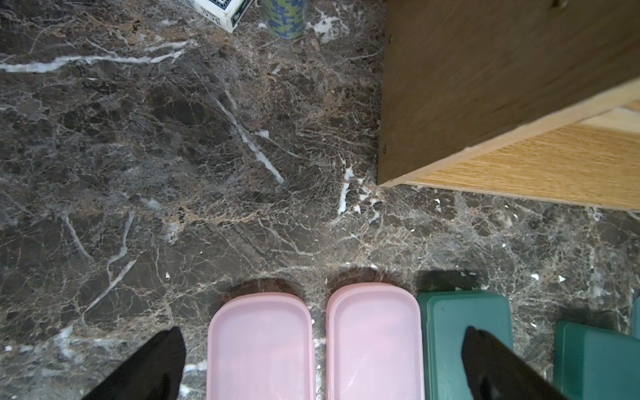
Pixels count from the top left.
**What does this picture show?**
It shows a dark marbled surface seen from above, with pink and green plastic containers along the bottom, a wooden box-like object at the upper right, and a few small items at the top edge.

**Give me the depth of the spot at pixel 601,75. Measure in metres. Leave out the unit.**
0.072

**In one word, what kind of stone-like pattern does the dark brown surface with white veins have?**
Marbled

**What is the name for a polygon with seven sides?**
A heptagon

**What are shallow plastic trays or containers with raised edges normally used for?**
They are normally used for holding or sorting small items.

